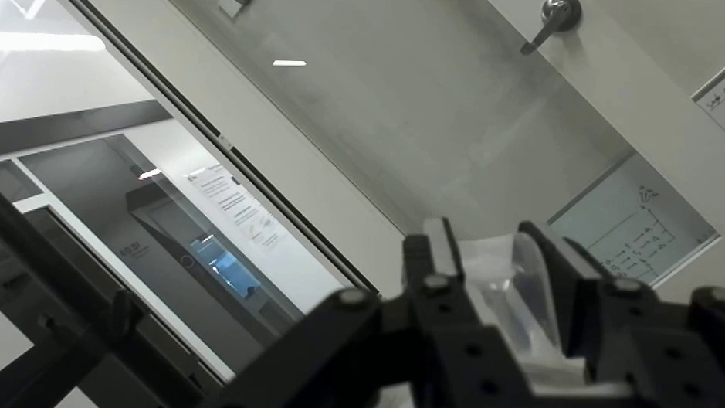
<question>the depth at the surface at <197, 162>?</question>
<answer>about 146.0 in</answer>
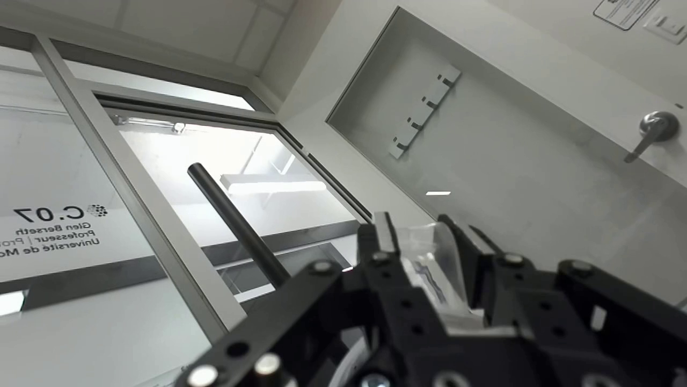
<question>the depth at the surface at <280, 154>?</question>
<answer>about 96.8 in</answer>
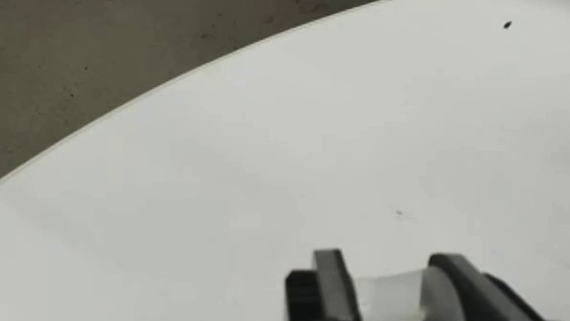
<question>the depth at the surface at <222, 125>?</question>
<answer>about 10.9 in</answer>
